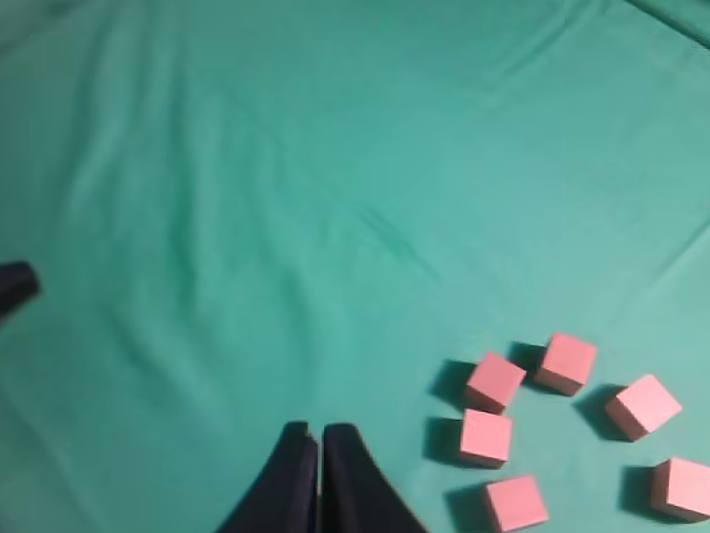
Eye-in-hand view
The pink cube located at (645, 404) is roughly 4.0 centimeters across.
Looking through the camera, the pink cube located at (645, 404) is about 43.0 centimeters away.
The pink-topped cube located at (495, 379) is at a depth of 44.6 centimeters.
